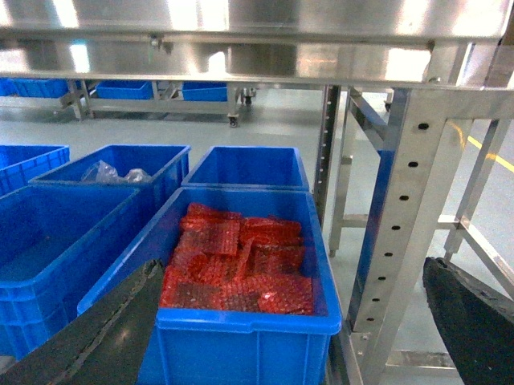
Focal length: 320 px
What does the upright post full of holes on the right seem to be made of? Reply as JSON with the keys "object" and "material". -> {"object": "upright post with holes", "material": "metal"}
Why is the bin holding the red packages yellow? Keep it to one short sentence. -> The bin holding the red packages is actually blue, not yellow.
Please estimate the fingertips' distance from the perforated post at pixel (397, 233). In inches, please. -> 16 in.
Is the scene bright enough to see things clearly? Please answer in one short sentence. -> Yes, the scene is brightly and fairly evenly lit.
